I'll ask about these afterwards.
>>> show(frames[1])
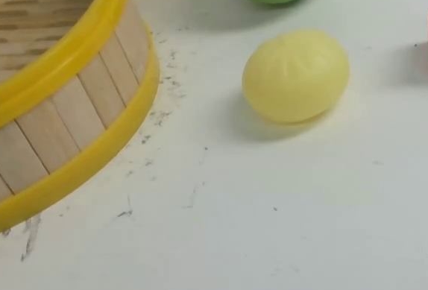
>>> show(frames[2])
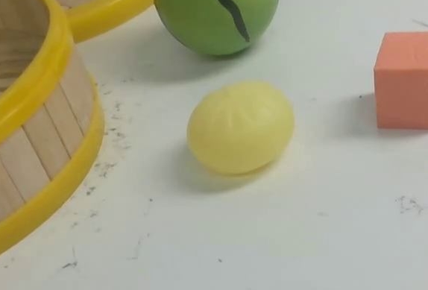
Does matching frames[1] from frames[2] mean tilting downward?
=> Yes
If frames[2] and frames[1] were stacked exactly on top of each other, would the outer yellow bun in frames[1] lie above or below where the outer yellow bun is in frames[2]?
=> Above
